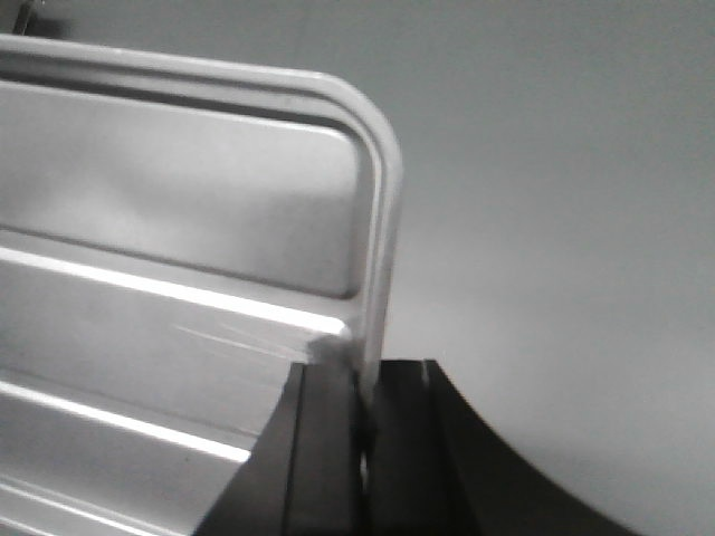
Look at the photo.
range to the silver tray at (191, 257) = 14.3 cm
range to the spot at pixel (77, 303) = 15.1 cm
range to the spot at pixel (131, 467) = 16.3 cm
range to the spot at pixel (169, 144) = 13.2 cm
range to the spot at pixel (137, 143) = 13.4 cm
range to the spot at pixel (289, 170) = 12.5 cm
